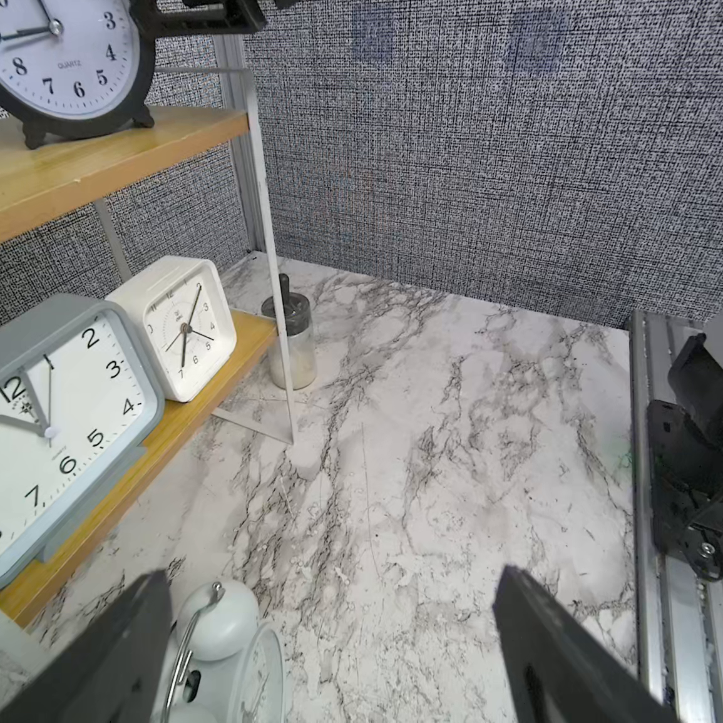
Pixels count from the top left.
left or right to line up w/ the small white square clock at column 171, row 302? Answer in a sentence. The lateral correction needed for the small white square clock at column 171, row 302 is to the left.
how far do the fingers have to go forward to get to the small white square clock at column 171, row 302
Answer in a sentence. The approach depth from the fingertips to the small white square clock at column 171, row 302 is about 0.230 m.
